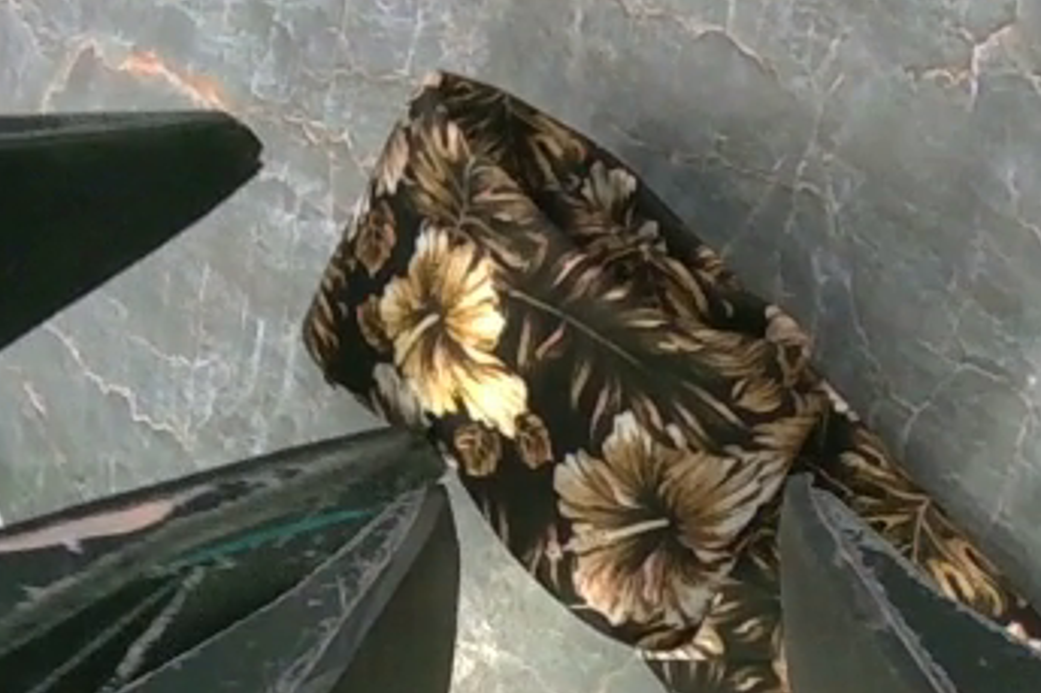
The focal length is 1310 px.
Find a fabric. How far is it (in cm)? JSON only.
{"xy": [534, 322], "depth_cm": 16.8}
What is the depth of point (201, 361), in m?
0.310
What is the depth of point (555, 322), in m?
0.166
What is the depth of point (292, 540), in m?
0.172
